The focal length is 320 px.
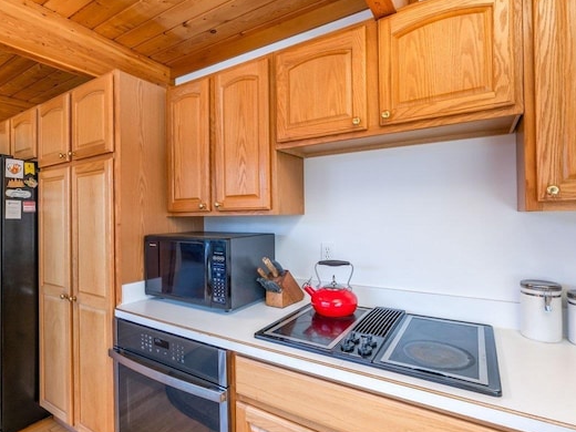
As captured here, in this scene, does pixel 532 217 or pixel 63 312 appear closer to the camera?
pixel 532 217

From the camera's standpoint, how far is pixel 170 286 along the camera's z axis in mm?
1606

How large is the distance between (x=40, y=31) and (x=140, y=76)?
1.99 ft

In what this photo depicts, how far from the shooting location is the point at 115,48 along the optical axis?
6.47ft

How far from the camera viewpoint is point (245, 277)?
154 centimetres

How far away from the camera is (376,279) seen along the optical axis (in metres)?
1.57

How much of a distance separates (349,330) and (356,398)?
0.31m

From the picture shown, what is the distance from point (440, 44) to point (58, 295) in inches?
90.0

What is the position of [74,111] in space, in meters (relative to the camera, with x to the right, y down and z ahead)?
(-1.22, -0.59, 1.73)

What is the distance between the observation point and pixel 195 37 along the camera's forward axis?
1.94 metres

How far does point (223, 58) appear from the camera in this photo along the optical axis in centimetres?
204

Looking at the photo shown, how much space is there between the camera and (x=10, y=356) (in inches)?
71.8

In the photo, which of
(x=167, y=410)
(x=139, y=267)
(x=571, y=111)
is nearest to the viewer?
(x=571, y=111)

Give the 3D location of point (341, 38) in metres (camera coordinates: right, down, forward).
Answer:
(0.21, -0.72, 1.29)

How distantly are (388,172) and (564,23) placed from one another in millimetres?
752

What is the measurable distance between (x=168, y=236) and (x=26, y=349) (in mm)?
1287

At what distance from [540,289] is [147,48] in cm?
243

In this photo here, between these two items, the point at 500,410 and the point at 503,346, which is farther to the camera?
the point at 503,346

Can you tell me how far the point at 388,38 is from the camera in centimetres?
120

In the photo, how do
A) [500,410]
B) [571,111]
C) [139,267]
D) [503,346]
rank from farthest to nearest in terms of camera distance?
[139,267] > [503,346] > [571,111] > [500,410]

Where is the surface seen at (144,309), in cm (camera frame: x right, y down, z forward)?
(-71, 46, 153)

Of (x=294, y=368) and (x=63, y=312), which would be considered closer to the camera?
(x=294, y=368)

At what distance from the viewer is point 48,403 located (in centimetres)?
188
